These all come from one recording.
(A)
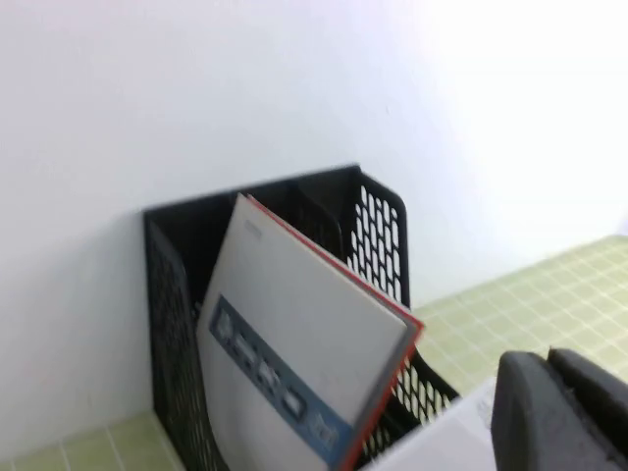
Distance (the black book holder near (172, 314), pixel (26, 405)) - 19.0 cm
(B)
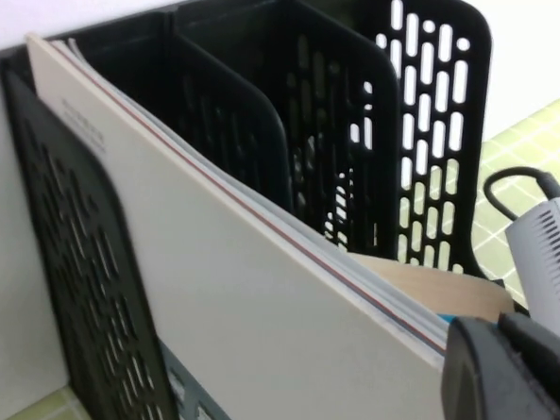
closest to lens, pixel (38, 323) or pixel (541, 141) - pixel (38, 323)
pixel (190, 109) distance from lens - 33.7 cm
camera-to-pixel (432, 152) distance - 40.0 cm
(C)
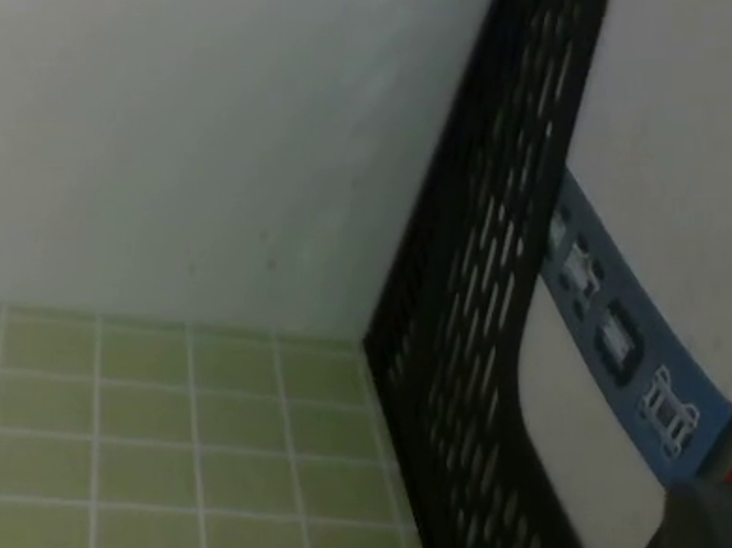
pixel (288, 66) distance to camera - 55.0 cm
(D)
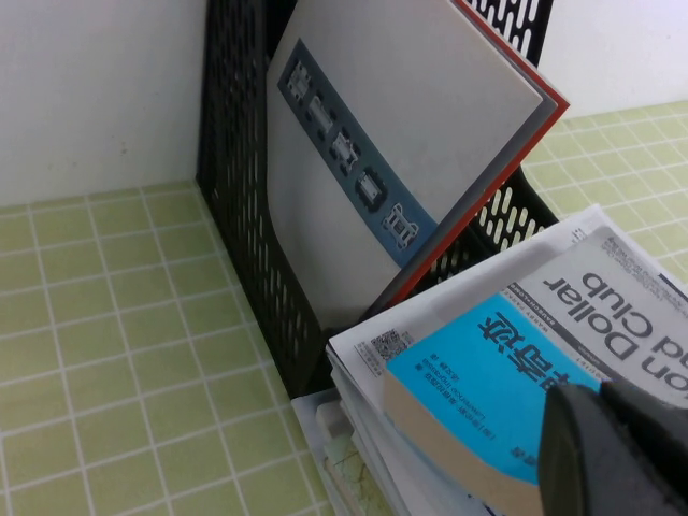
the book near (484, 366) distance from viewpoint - 40.6 cm
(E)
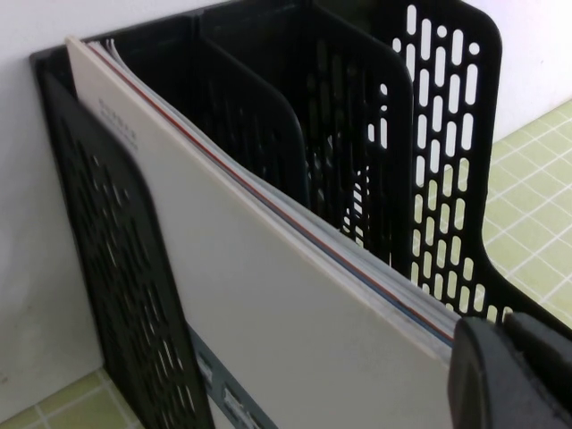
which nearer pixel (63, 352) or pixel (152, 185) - pixel (152, 185)
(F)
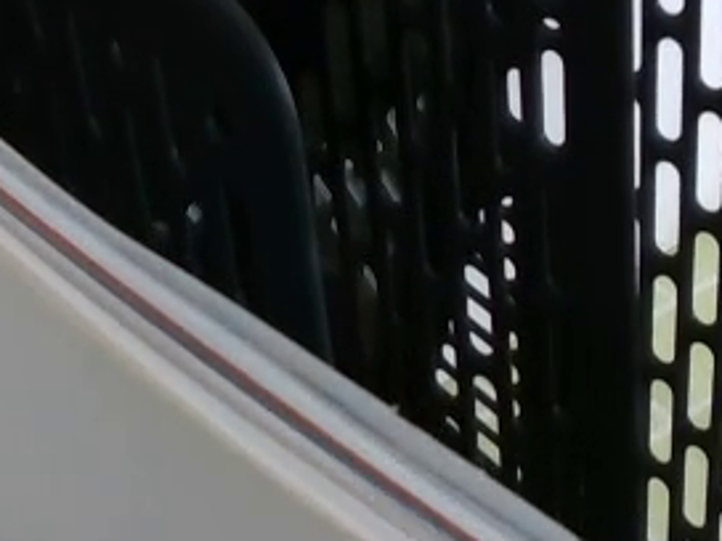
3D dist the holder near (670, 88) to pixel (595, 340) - 6.5 cm
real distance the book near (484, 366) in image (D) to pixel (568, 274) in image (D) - 12.0 cm
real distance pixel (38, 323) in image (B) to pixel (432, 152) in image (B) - 29.4 cm
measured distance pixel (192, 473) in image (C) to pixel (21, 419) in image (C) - 8.5 cm
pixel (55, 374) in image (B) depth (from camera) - 43.1 cm
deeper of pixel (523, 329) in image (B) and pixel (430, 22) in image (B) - pixel (430, 22) in image (B)
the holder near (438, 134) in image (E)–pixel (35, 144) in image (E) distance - 26.3 cm
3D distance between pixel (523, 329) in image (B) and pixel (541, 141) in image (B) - 76.9 cm
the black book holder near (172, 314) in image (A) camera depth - 55.3 cm
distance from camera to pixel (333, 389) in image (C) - 62.2 cm
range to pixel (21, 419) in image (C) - 53.6 cm
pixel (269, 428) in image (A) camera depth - 52.9 cm
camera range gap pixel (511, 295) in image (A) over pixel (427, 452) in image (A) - 42.4 cm
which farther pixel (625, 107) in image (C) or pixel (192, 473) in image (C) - pixel (192, 473) in image (C)
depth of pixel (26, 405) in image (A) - 60.1 cm
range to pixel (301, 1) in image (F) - 41.9 cm
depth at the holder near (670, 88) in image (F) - 41.0 cm
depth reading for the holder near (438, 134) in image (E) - 39.1 cm
